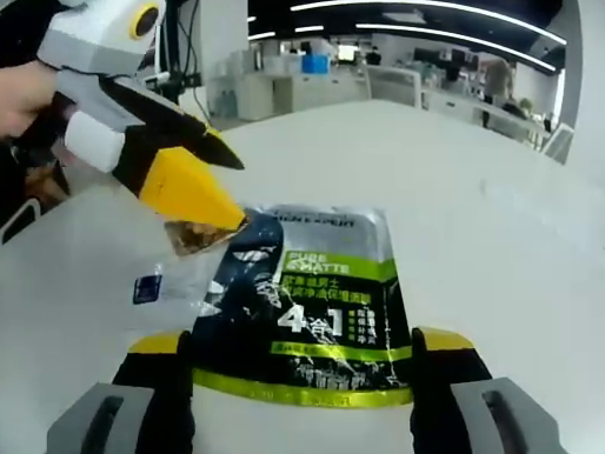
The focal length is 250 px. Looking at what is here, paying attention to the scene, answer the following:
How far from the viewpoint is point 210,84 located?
3.26 m

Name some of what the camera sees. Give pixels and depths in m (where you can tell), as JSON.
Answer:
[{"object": "white counter", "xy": [518, 247]}, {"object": "clear sample sachet", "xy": [165, 292]}, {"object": "flat foil sachet pack", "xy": [317, 301], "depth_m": 0.135}]

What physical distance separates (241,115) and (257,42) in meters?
1.80

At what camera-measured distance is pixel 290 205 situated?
224mm

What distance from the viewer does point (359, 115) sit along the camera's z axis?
1.788 ft

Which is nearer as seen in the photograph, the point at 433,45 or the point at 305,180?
the point at 305,180

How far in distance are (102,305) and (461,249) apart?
10.76 inches

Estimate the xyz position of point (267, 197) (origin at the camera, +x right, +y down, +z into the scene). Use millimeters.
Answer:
(-33, -29, 237)

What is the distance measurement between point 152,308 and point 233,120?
3.62 meters

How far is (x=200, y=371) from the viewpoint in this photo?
10.2cm

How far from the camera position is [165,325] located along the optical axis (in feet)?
0.40

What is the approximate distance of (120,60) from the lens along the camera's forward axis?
0.321 feet

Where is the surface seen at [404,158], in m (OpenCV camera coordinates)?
(0.144, -0.097, 0.325)

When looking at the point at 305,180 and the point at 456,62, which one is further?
the point at 456,62

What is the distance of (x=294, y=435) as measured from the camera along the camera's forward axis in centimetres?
7.9

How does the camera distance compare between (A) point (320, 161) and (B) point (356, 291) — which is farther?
(A) point (320, 161)

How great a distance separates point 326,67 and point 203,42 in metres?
2.13

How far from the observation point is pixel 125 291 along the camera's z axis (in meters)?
0.14
